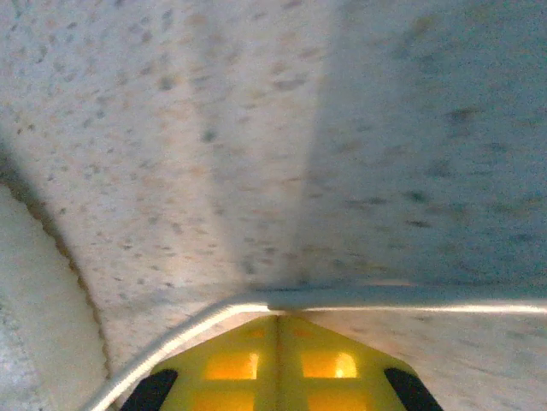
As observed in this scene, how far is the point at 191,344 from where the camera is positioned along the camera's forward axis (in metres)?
0.118

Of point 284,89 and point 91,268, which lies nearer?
point 284,89

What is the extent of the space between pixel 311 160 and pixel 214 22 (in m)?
0.037

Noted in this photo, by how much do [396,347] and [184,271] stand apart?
0.213ft

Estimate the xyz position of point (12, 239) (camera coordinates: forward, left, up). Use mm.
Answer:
(120, 95, -11)

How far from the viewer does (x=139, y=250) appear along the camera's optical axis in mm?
113

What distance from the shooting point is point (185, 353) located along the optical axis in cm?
7.1

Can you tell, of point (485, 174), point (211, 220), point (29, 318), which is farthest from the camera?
point (29, 318)

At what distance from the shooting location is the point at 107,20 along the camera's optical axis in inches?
3.41

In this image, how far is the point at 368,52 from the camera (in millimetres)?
62

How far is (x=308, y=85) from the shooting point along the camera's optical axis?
6.9 centimetres

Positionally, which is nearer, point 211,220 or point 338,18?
point 338,18

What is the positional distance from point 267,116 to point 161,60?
3.2 cm

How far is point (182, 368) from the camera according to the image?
65 mm

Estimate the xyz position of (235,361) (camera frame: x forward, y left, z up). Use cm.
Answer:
(7.3, 0.9, -3.3)

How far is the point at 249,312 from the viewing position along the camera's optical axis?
0.099 m

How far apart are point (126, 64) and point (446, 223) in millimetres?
88
